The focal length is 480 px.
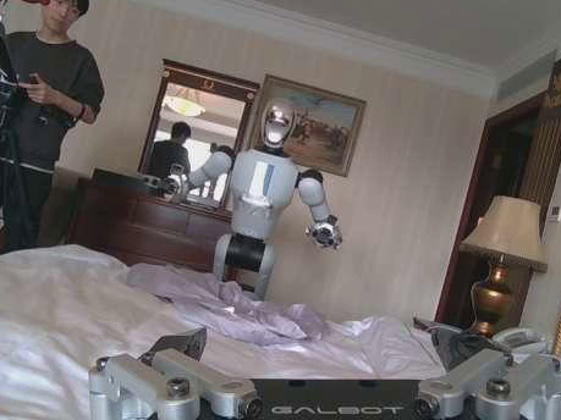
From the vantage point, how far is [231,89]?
367.2 centimetres

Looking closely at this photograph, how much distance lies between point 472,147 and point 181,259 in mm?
2374

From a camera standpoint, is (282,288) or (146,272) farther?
(282,288)

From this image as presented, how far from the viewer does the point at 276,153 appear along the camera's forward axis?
212.6cm

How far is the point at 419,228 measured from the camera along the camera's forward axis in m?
3.703

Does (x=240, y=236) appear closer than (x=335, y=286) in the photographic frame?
Yes

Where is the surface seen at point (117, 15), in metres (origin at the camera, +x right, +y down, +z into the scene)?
(-1.230, -1.481, 3.723)

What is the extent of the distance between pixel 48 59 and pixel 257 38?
6.121 ft

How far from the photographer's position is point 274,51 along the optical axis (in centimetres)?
373.7

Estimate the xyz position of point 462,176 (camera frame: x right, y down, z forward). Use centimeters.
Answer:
(143.1, -26.3, 371.5)

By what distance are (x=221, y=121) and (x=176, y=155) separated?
429 mm

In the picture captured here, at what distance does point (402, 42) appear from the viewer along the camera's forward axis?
3688 mm

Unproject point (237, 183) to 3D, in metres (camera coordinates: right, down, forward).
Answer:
(-0.184, -0.114, 2.115)

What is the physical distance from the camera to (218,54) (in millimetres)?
3730

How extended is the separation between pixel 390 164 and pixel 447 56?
95.0 cm

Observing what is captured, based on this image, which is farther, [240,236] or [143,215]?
[143,215]

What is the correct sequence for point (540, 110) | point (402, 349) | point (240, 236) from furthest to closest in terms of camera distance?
point (540, 110) > point (240, 236) > point (402, 349)

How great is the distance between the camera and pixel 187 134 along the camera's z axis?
366.7 centimetres

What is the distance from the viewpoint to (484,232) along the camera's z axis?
2.383 meters

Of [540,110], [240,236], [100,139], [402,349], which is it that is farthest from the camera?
[100,139]

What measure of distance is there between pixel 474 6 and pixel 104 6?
2665 mm

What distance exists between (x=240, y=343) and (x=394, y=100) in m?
3.051

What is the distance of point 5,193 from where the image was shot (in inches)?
87.45
